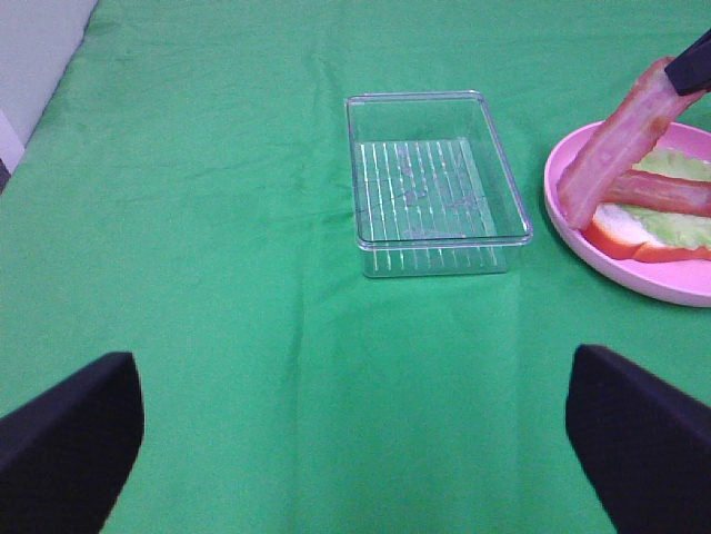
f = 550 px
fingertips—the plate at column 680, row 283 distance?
16.0 inches
